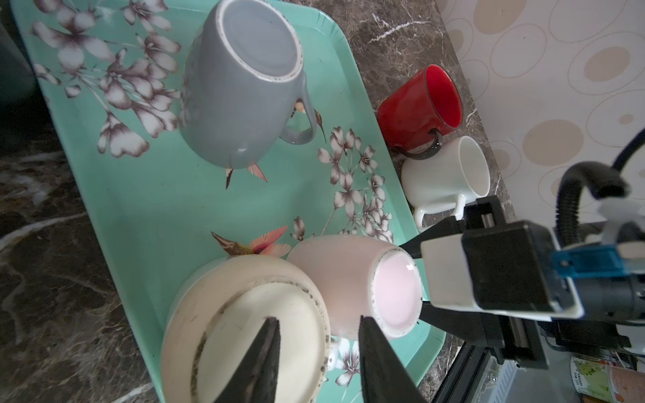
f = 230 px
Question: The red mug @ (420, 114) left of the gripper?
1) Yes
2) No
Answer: 2)

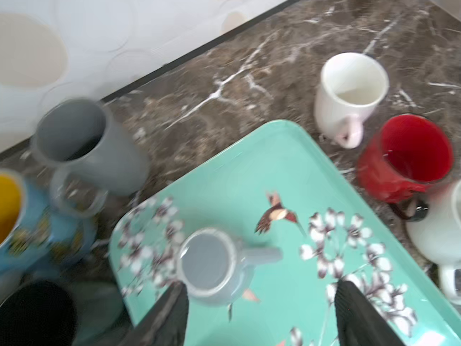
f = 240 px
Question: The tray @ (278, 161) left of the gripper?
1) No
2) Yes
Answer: 1)

